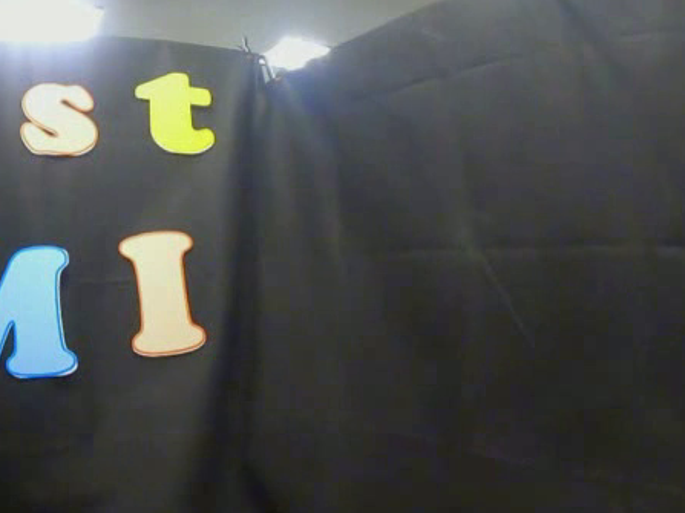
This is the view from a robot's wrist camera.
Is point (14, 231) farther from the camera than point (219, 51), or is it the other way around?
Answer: Of the two, point (14, 231) and point (219, 51), the farther is point (219, 51).
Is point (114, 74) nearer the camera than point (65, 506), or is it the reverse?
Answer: From the camera's viewpoint, the closer of point (114, 74) and point (65, 506) is point (65, 506).
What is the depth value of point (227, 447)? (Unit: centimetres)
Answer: Relative to the camera, point (227, 447) sits at a depth of 100.8cm.
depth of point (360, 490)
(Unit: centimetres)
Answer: From where the picture was taken, point (360, 490) is about 85.2cm away.
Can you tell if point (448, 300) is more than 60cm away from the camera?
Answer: yep
